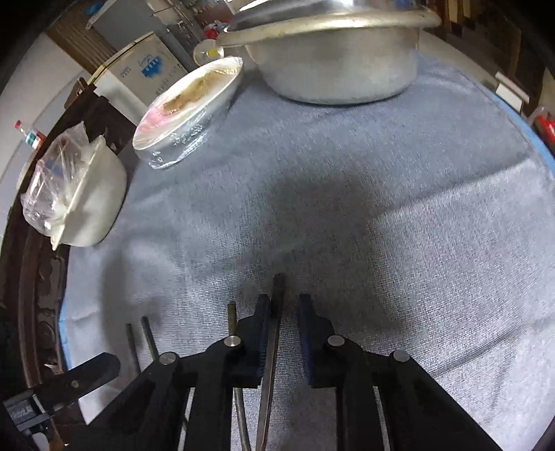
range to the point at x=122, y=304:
18cm
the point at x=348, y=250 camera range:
13cm
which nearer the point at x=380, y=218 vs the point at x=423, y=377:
The point at x=423, y=377
